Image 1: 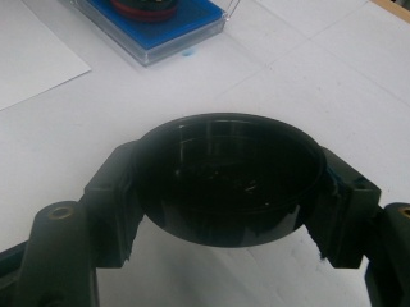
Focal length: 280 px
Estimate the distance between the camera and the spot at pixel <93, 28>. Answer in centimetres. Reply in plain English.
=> 20.7 centimeters, roughly.
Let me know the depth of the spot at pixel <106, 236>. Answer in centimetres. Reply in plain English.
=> Approximately 7.2 centimeters.
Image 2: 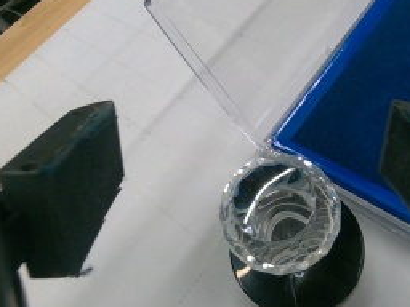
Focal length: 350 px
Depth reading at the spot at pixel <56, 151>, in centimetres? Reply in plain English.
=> Maybe 7.6 centimeters.
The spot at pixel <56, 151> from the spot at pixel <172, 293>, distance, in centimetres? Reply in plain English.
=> Roughly 11.1 centimeters in a straight line.
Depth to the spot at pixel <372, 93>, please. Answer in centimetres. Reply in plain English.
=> It's about 16.2 centimeters away.
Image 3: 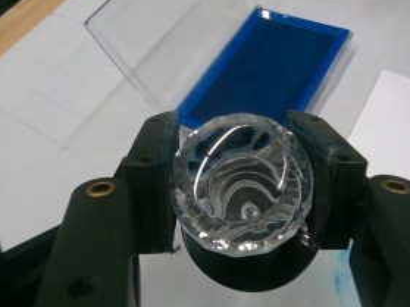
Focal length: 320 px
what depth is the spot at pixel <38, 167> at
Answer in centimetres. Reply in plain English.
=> 25.4 centimeters from the camera.
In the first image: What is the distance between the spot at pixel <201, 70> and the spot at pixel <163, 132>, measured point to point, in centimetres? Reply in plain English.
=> I'd say 11.7 centimeters.
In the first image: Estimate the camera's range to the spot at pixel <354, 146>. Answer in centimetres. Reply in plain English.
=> It's roughly 19.7 centimeters from the lens.
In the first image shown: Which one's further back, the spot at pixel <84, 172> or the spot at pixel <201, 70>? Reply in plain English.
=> The spot at pixel <201, 70>, I'd say.
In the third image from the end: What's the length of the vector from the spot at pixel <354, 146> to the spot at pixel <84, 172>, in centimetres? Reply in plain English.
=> It's about 17.6 centimeters.
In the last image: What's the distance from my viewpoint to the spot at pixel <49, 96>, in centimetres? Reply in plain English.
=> Looks like 29.5 centimeters.
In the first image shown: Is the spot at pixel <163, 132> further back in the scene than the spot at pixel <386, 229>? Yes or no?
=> Yes.
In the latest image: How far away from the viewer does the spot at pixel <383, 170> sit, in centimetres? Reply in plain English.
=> The spot at pixel <383, 170> sits about 20.2 centimeters away.
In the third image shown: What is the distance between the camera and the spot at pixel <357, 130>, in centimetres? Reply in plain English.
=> It's about 22.0 centimeters away.
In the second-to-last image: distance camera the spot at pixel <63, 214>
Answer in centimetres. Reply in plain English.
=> Looks like 7.5 centimeters.
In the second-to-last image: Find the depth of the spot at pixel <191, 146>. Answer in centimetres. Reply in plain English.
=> The camera is 20.0 centimeters from the spot at pixel <191, 146>.
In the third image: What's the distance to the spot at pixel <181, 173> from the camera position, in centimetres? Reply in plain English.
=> Approximately 9.0 centimeters.
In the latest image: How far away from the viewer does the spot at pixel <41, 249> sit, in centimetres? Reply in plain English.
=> Maybe 7.2 centimeters.
